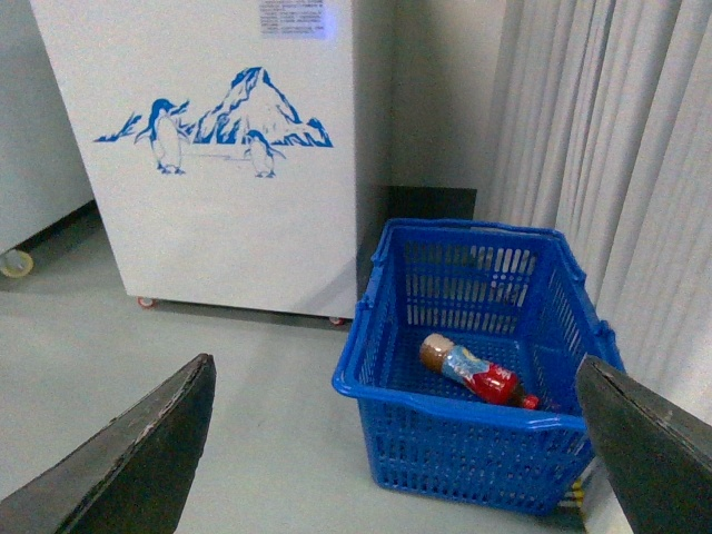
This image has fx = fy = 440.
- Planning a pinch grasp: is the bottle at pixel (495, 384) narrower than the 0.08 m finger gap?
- Yes.
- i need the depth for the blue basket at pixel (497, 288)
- 0.824 m.
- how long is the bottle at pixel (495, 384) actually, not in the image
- 0.210 m.
